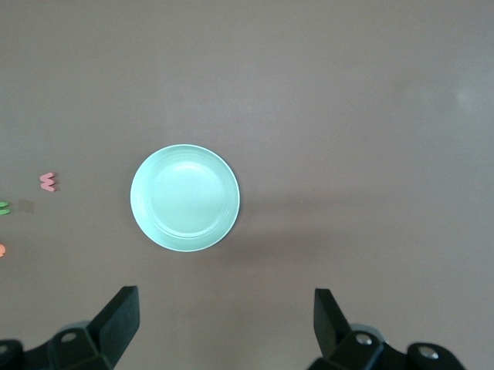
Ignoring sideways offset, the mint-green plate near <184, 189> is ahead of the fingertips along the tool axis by 40.1 cm.
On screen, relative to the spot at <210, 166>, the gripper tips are lower.
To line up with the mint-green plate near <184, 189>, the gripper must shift left.
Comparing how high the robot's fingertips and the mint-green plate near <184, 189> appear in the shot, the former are lower.
